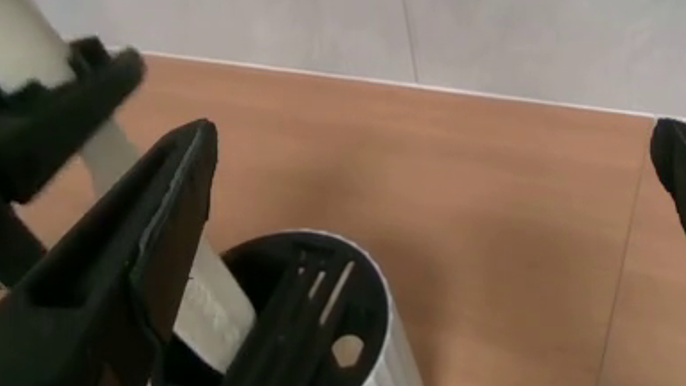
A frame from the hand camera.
How far into the scene is the spot at (514,321), counting from the camera? In inches, please. A rough figure will do. Tell me briefly.
Somewhere near 20 inches.
Looking at this photo, what's the depth of the spot at (485,40)? In inches, please. A rough figure will do. Tell me briefly.
The depth is 27 inches.
Find which of the spot at (141,16) and the spot at (642,75) lies farther from the camera. Tell me briefly.
That's the spot at (141,16).
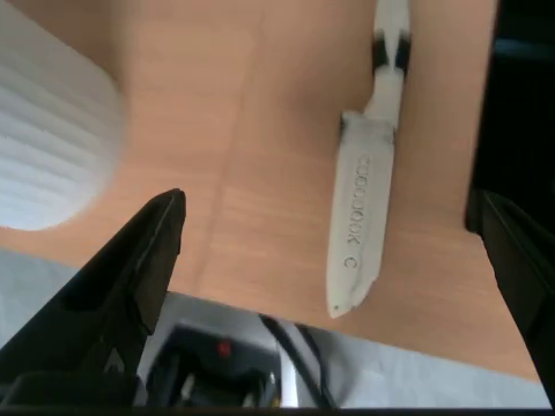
How far into the scene is the spot at (195,223), counting from the camera? In inches, please. A rough figure will do. Tell me briefly.
Somewhere near 12 inches.
Looking at this photo, what's the depth of the spot at (115,217)? In inches, please. A rough figure will do. Tell me briefly.
The depth is 13 inches.
Find which of the spot at (9,146) and the spot at (315,102) lies farther from the camera. Tell me briefly.
That's the spot at (315,102).
